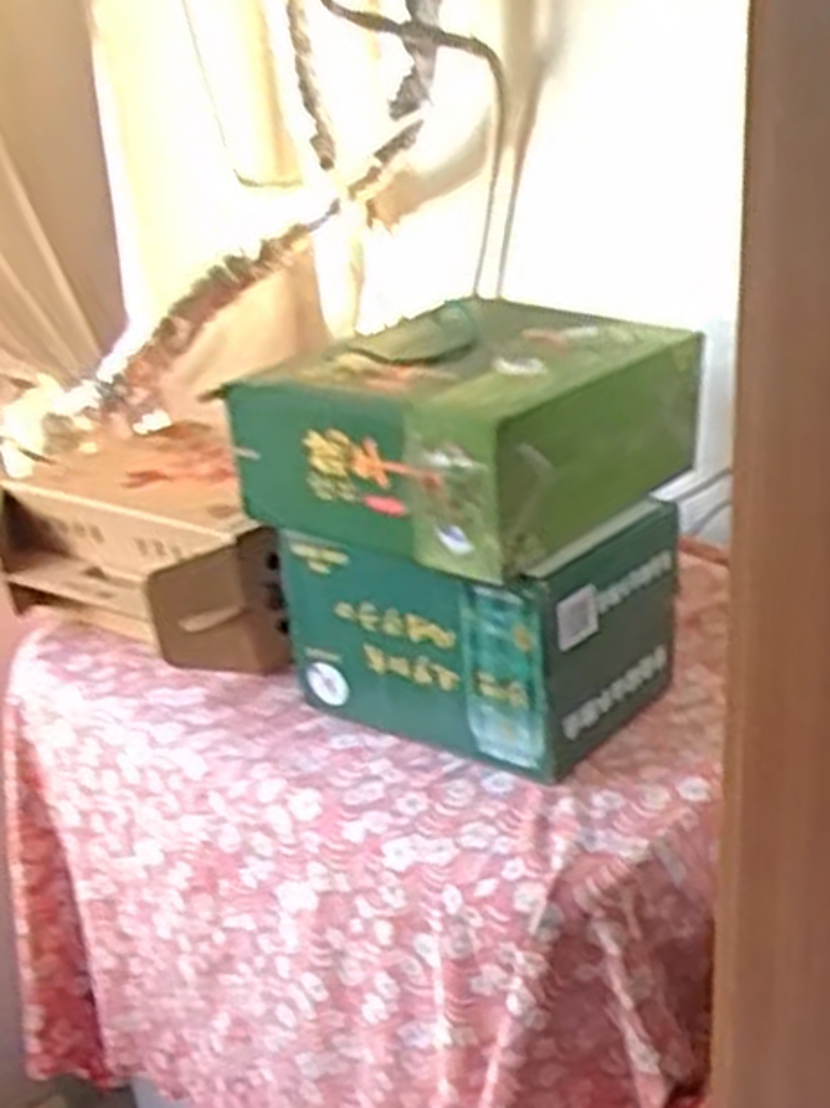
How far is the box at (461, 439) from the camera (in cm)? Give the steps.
Endpoints: (221, 396), (690, 470)
Real size ≈ 39.5 cm
Size in pixels = sqrt((690 - 221)^2 + (470 - 396)^2) = 475 px
Focal length ≈ 1290 px
Depth = focal length * real size / size in pixels = 1290 * 39.5 / 475 = 107.3 cm
